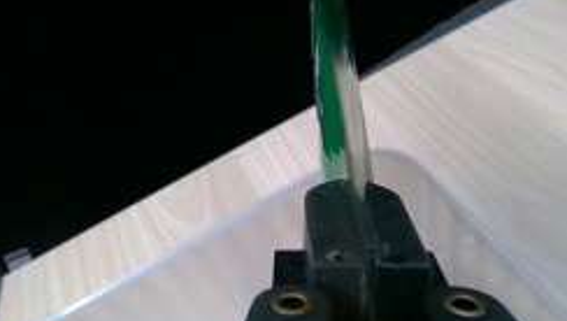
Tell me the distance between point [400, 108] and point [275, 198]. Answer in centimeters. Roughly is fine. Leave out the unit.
18
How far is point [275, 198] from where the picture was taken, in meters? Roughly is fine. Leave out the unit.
0.22
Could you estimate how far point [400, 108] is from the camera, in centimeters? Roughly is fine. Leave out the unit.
36
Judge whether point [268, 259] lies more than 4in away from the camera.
yes
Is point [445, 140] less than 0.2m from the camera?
no
